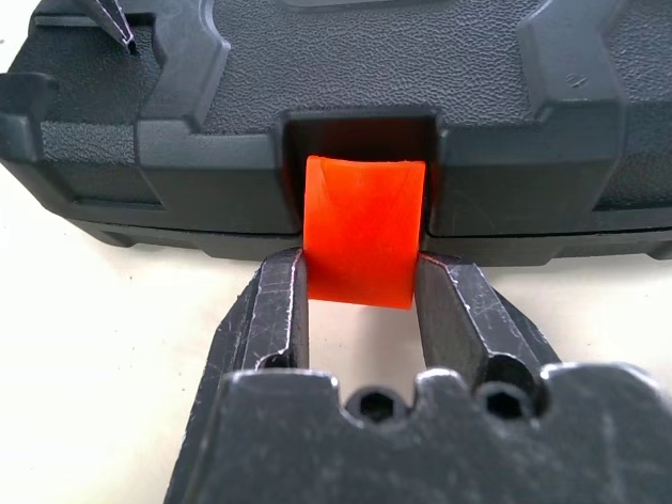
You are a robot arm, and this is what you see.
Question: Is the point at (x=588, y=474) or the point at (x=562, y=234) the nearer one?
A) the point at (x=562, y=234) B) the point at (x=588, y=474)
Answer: B)

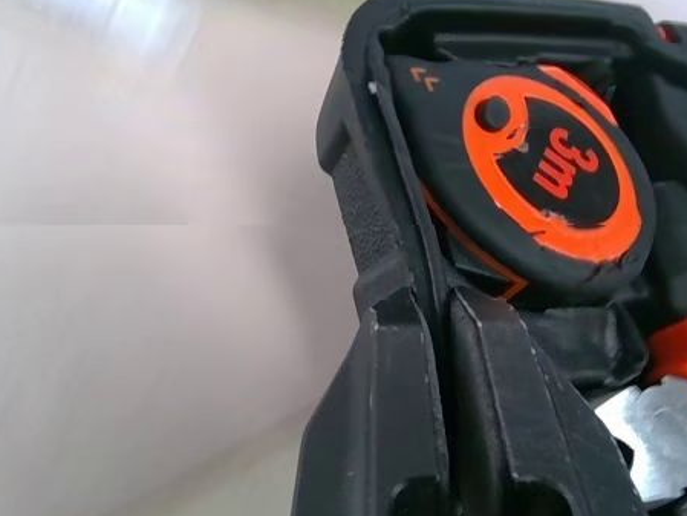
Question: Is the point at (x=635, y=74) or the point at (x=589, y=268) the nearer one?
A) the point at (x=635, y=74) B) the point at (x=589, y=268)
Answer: B)

